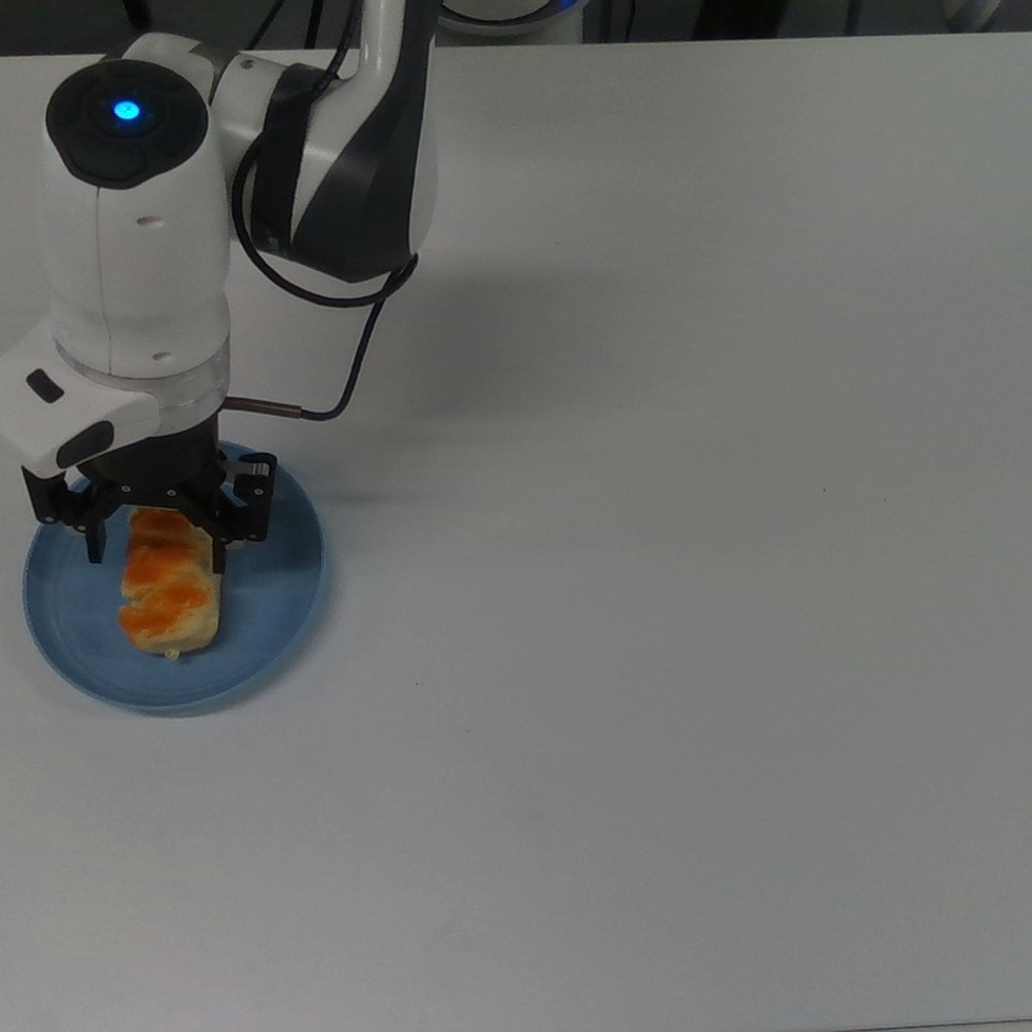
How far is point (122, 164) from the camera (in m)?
0.554
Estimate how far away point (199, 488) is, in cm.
76.5
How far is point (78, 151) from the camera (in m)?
0.552
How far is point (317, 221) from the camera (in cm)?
65.1
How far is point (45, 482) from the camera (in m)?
0.752
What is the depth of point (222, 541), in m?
0.809
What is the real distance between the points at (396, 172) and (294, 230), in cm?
6.1
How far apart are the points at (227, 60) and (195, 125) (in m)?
0.095
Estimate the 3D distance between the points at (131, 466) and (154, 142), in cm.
21.1
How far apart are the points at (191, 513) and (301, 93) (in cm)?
26.7
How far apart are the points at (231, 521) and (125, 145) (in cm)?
30.3
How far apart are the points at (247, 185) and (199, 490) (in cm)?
20.7
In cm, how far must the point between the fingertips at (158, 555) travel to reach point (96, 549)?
4.1
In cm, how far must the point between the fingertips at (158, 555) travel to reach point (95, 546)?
4.3
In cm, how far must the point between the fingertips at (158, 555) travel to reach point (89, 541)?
4.9
